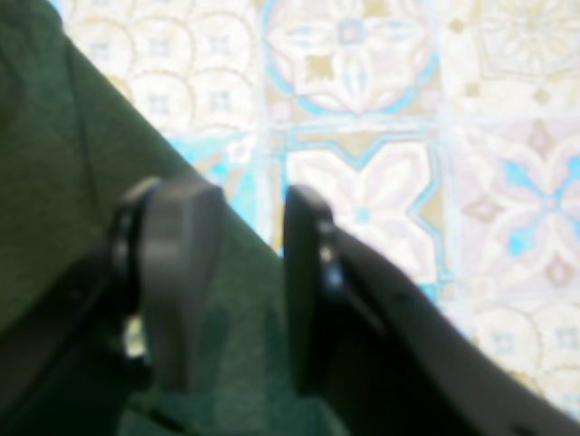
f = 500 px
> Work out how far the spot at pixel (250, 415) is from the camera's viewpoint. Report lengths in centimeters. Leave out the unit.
20.2
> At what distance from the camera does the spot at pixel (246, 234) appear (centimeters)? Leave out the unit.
21.6
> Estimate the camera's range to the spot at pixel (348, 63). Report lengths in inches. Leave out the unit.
9.6
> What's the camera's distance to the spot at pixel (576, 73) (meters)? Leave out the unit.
0.261
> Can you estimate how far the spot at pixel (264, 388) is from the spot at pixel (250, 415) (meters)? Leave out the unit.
0.013
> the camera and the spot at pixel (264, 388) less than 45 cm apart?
yes
